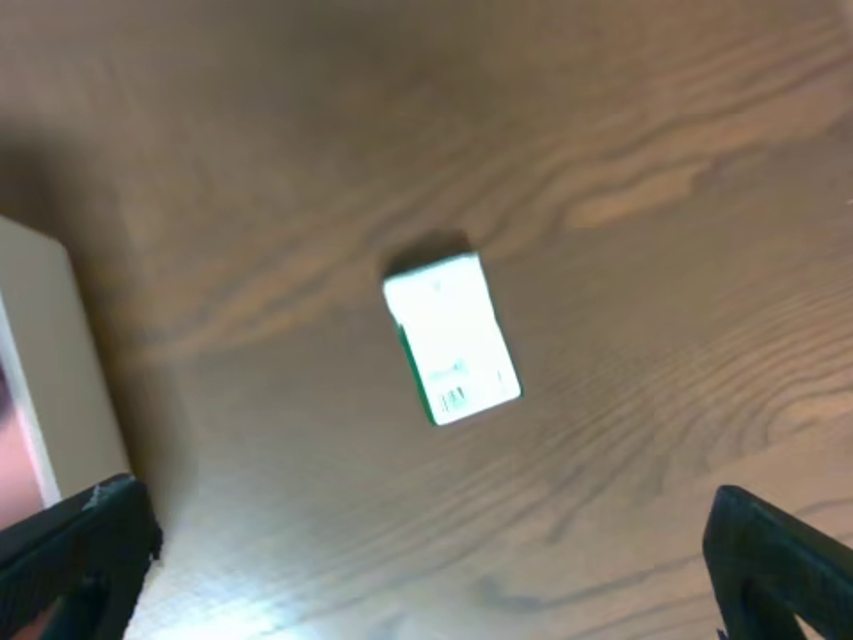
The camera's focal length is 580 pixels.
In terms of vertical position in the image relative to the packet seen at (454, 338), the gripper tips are further down.
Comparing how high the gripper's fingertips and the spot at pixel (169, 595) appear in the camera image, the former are higher.
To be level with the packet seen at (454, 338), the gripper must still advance 0.217 m.
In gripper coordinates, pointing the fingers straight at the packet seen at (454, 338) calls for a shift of 0.017 m right and 0.073 m down.
